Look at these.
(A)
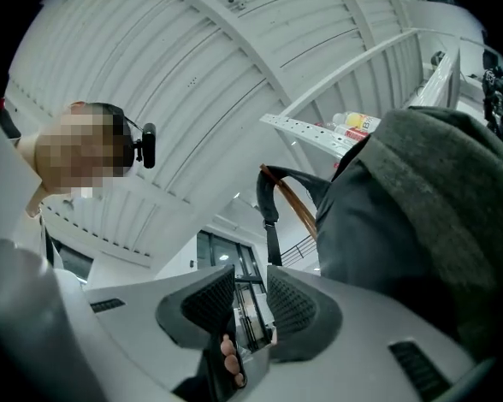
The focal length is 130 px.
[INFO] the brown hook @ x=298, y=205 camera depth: 0.34 m.
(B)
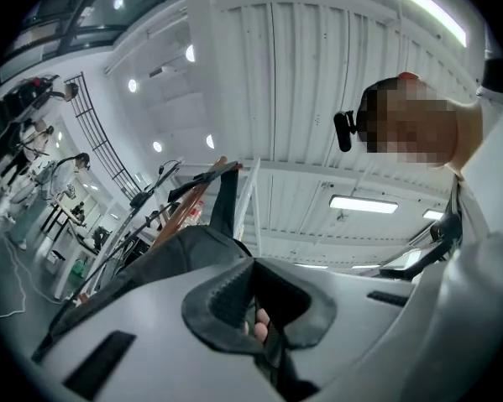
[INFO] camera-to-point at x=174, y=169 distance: 0.77 m.
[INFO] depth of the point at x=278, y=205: 2.39 m.
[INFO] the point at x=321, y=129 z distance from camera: 1.24 m.
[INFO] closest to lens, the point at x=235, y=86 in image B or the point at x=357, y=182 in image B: The point at x=235, y=86 in image B.
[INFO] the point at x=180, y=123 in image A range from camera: 1.15 m.
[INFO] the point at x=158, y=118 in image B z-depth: 1.50 m.
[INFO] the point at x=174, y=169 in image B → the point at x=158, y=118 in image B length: 1.58 m.
